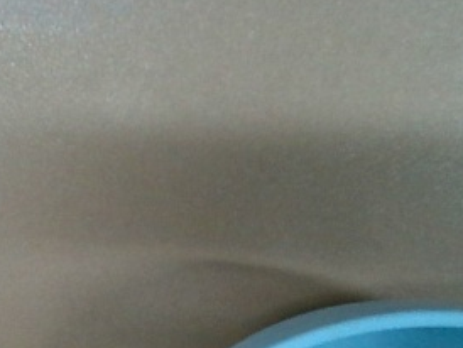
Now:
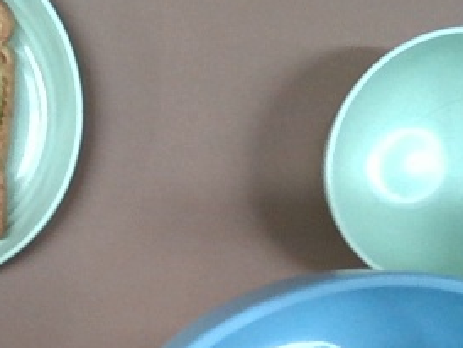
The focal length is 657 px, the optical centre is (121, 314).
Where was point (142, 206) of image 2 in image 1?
out of view
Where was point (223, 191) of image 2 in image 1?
out of view
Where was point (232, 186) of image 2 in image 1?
out of view
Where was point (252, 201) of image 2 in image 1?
out of view
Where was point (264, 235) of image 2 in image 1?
out of view
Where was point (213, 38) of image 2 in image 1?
out of view
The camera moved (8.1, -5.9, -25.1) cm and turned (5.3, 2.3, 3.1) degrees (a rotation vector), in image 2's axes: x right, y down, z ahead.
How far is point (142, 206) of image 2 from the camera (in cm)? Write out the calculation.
Same point in image 1: out of view, so can't triangulate
Depth ~ 39.9 cm
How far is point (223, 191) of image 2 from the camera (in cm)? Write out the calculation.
Same point in image 1: out of view, so can't triangulate
Depth ~ 39.6 cm
